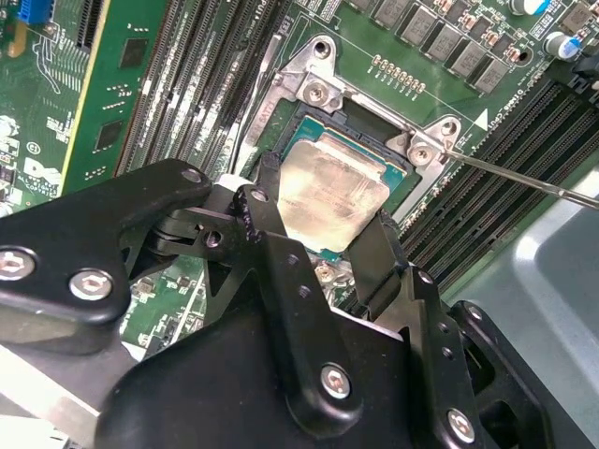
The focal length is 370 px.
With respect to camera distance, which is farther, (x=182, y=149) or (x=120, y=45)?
(x=182, y=149)

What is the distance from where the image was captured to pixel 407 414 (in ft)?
0.234

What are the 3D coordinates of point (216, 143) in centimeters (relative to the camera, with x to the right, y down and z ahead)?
(-3.1, -3.1, 14.4)

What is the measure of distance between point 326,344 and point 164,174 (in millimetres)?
62

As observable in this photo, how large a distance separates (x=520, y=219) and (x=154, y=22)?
16.1cm

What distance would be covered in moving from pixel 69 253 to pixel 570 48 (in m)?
0.150

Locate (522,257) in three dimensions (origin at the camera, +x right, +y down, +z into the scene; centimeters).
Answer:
(10.1, 1.6, 16.5)

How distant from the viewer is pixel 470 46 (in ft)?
0.390

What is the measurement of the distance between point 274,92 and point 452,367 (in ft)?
0.338

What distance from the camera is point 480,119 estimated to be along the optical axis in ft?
0.451

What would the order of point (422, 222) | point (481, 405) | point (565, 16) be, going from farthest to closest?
point (422, 222) > point (565, 16) > point (481, 405)

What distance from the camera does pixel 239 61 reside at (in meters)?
0.127

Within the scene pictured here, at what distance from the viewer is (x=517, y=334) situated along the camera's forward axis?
0.151 m

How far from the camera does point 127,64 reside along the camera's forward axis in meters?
0.112

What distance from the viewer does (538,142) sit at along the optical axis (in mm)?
141

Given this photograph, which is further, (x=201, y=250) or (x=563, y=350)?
(x=563, y=350)

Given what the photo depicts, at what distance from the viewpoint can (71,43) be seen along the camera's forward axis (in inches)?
4.96

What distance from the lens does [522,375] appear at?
0.093 metres

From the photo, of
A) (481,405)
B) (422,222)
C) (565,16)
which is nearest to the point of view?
(481,405)

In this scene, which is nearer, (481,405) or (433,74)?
(481,405)

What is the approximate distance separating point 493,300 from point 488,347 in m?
0.077

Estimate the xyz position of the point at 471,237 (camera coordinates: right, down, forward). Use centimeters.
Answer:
(7.8, 0.6, 16.6)

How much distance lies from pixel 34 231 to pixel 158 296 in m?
0.138
